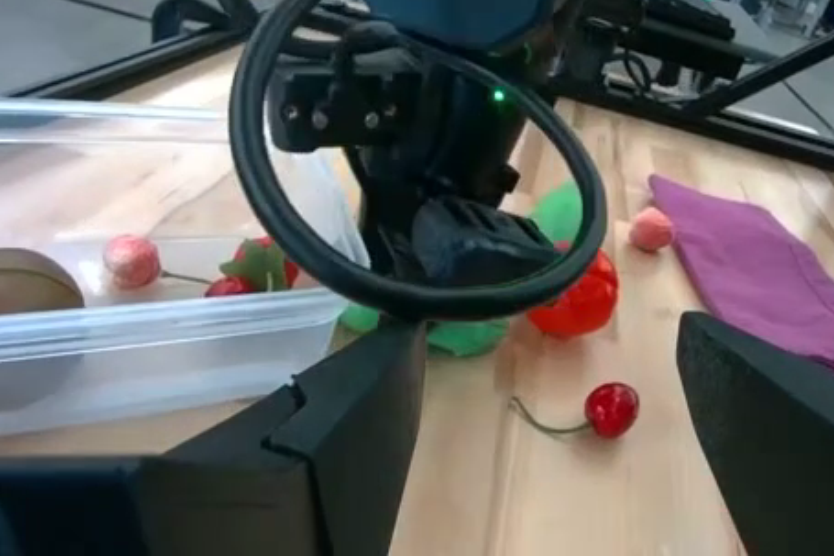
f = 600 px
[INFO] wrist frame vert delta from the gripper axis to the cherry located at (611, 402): Down by 103 mm.
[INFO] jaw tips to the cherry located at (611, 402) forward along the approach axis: 122 mm.
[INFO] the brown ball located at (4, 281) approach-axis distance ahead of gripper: 106 mm.
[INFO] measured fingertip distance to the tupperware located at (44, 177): 322 mm.
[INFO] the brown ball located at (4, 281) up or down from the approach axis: Down.
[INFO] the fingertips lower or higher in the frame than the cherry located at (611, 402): Higher.
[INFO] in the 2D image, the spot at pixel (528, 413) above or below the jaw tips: Below.
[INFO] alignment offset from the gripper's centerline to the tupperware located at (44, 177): Left by 250 mm and down by 23 mm.
